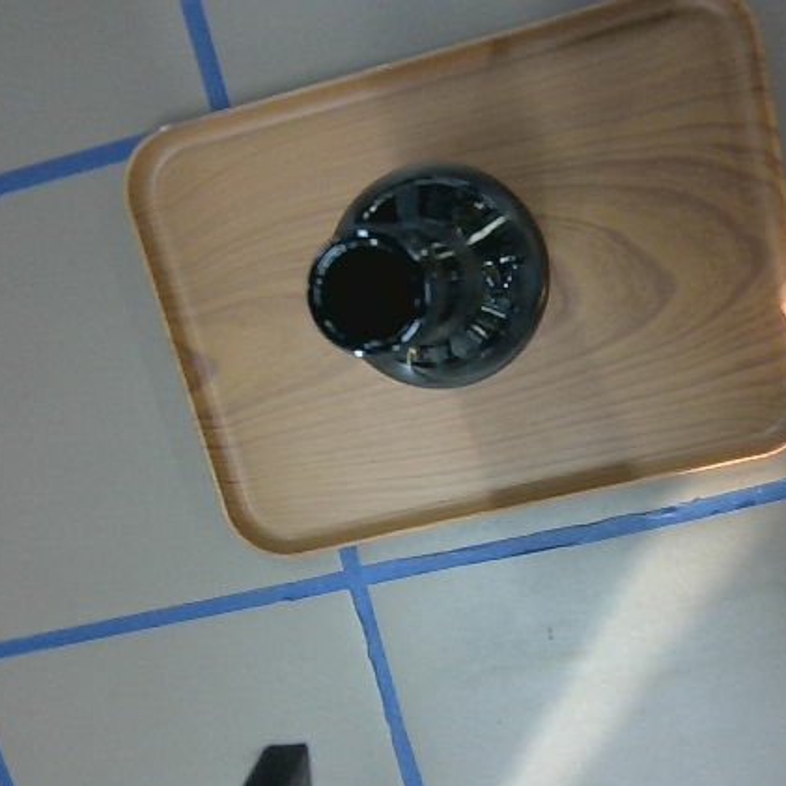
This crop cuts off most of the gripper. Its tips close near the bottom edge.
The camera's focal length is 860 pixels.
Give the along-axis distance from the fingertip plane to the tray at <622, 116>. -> approx. 26.5 cm
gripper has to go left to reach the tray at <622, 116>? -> no
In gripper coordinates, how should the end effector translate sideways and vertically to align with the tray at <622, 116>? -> right by 4.4 cm and up by 18.7 cm
